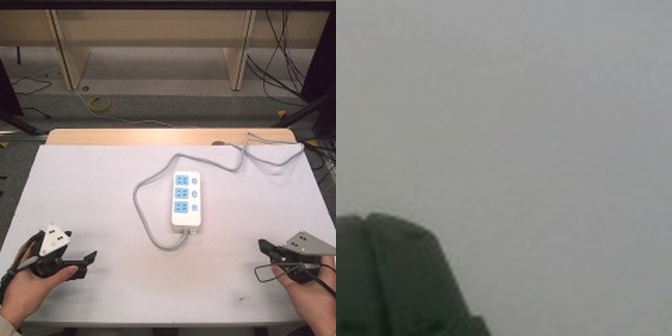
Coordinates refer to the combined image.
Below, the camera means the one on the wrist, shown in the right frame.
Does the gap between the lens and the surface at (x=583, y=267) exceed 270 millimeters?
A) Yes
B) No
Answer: B
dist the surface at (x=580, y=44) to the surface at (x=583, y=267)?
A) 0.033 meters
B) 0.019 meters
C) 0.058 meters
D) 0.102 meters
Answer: D
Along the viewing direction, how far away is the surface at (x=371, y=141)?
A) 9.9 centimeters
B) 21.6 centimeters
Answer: B
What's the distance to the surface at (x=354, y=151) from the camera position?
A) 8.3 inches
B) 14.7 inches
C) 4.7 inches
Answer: A
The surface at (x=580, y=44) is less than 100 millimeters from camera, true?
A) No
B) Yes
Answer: A
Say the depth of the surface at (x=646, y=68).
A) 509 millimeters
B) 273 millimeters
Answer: B
